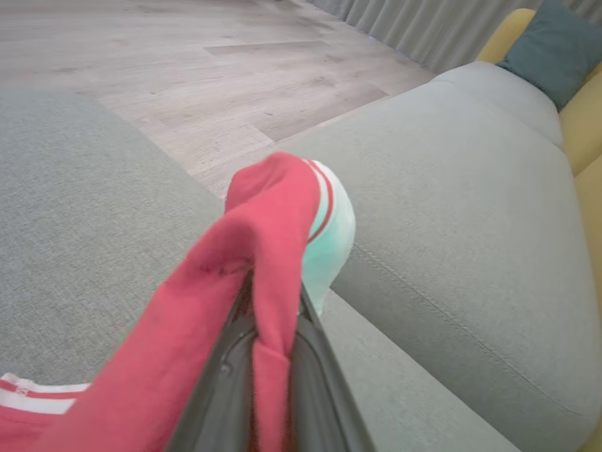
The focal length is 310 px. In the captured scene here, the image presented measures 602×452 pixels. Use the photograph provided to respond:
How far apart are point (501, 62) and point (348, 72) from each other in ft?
3.075

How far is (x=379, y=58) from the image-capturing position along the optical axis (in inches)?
106.46

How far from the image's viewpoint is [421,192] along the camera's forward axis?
486 mm

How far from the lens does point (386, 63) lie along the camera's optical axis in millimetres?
2675

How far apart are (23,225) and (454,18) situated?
3.602 meters

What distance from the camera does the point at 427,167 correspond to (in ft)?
1.801

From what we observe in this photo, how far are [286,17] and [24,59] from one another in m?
2.141

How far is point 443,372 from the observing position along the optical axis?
37.6 cm

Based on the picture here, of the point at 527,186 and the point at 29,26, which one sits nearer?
the point at 527,186

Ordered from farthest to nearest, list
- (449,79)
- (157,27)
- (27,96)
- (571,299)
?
(157,27) > (449,79) > (571,299) > (27,96)

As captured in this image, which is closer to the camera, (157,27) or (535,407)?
(535,407)

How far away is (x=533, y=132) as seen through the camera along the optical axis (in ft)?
3.555

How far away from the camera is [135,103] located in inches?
40.49

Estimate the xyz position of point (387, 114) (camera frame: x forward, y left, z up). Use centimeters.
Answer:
(70.9, -18.5, 23.9)

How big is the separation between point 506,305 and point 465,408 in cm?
18.8

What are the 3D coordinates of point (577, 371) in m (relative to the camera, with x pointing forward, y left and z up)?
(0.380, -0.334, -0.176)

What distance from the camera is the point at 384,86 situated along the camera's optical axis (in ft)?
7.267

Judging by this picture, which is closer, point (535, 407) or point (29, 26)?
point (535, 407)

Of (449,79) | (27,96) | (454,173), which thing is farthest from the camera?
(449,79)

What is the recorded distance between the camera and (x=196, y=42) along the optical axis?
1.588 metres

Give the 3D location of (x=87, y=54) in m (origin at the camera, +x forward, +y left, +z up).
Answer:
(1.138, 0.819, 0.664)

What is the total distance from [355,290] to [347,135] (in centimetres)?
28.9

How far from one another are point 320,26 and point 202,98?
80.29 inches
